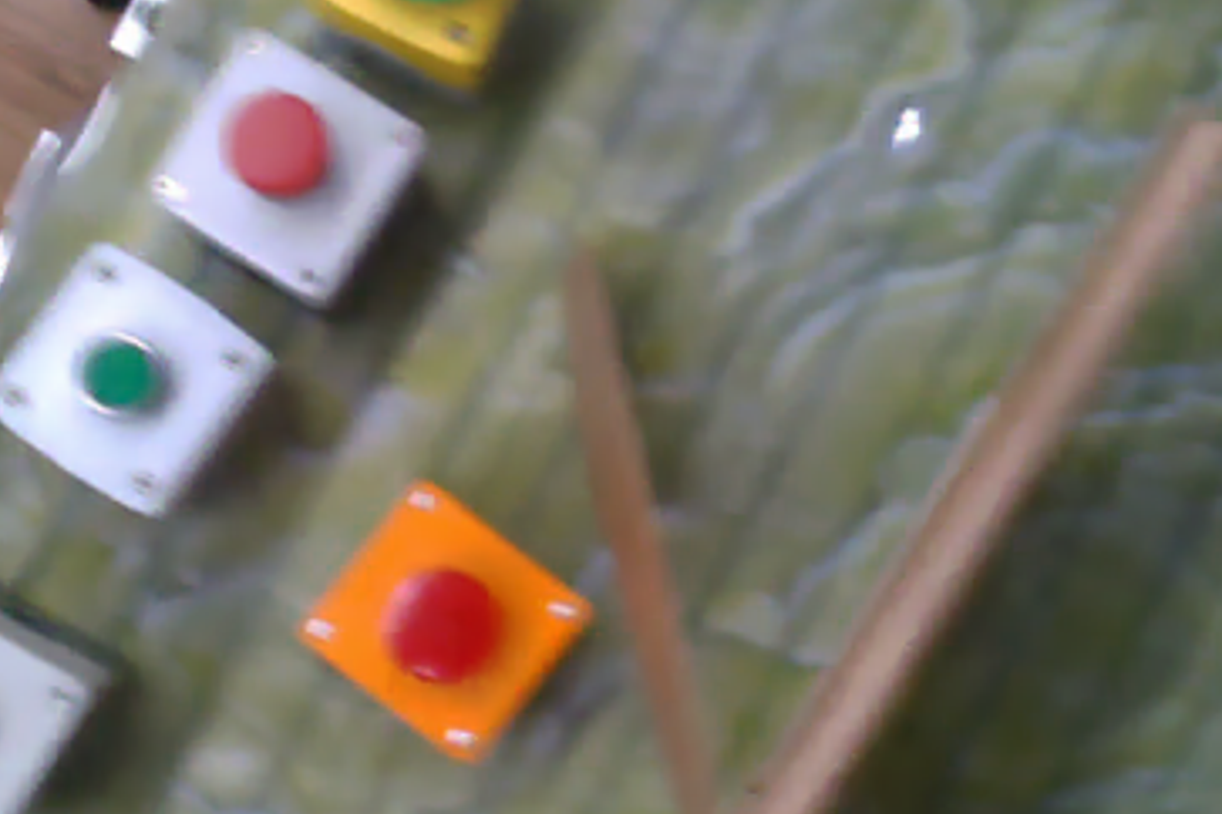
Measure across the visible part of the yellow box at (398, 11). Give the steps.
True size ≈ 7.4 cm
Edges: (309, 8), (508, 15)
Apparent size = sqrt((508 - 309)^2 + (15 - 8)^2) = 199 px
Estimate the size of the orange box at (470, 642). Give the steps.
True size ≈ 7.9 cm
Edges: (358, 555), (533, 691)
Apparent size = sqrt((533 - 358)^2 + (691 - 555)^2) = 222 px
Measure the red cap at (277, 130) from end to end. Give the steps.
True size ≈ 3.4 cm
Edges: (277, 92), (277, 196)
Apparent size = 196 - 92 = 104 px
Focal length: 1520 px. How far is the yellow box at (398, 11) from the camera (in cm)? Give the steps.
Depth = focal length * true size / apparent size = 1520 * 7.4 / 199 = 56.5 cm
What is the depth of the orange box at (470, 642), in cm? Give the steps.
Depth = focal length * true size / apparent size = 1520 * 7.9 / 222 = 54.1 cm
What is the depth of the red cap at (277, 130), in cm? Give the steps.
Depth = focal length * true size / apparent size = 1520 * 3.4 / 104 = 49.7 cm
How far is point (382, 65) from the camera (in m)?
0.594
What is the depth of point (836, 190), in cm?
60.9
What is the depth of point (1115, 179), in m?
0.614
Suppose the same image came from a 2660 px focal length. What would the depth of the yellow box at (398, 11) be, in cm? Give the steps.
Depth = focal length * true size / apparent size = 2660 * 7.4 / 199 = 98.9 cm
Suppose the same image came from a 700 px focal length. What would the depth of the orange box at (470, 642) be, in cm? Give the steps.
Depth = focal length * true size / apparent size = 700 * 7.9 / 222 = 24.9 cm
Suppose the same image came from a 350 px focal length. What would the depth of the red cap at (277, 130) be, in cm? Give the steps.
Depth = focal length * true size / apparent size = 350 * 3.4 / 104 = 11.4 cm
